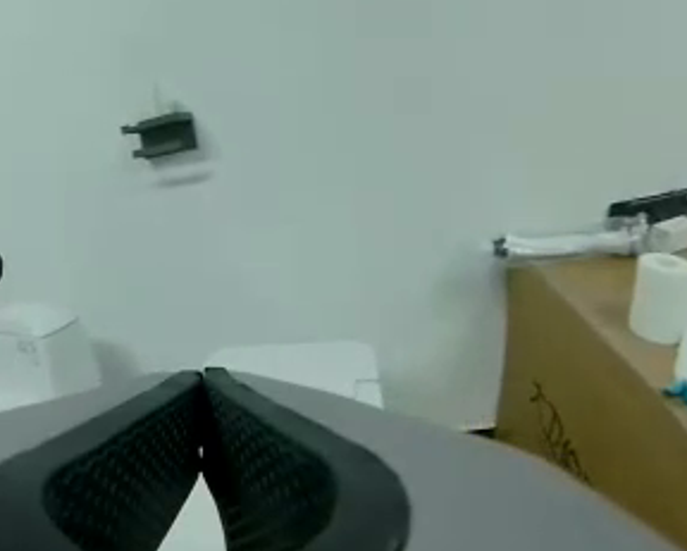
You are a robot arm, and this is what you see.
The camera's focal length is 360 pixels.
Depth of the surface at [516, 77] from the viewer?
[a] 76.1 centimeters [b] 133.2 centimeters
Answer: a
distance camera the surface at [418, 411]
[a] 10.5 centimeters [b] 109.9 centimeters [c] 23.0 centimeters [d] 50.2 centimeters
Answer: b
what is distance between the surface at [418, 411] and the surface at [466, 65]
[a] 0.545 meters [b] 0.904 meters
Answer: b
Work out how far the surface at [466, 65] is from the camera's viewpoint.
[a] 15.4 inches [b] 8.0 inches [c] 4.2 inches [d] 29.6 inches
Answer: d
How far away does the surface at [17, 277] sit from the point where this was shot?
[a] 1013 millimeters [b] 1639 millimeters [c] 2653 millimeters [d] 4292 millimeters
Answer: a
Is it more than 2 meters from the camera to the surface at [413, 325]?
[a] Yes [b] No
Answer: b
